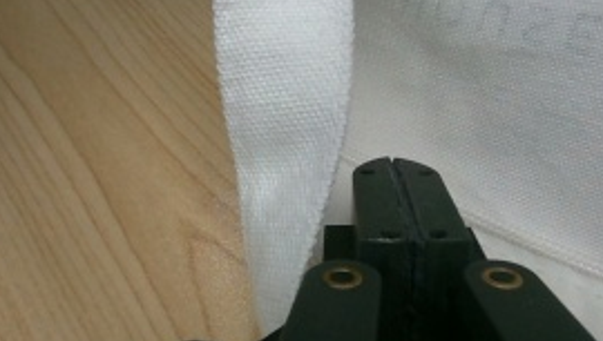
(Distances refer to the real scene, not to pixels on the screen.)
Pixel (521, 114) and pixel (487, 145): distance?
1.1cm
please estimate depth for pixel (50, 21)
16.2cm
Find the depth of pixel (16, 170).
13.3cm
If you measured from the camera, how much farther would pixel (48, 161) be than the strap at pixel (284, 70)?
5.8cm
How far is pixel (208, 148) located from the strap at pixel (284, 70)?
6.1cm
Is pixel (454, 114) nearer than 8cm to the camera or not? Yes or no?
no
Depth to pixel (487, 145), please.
12.1cm
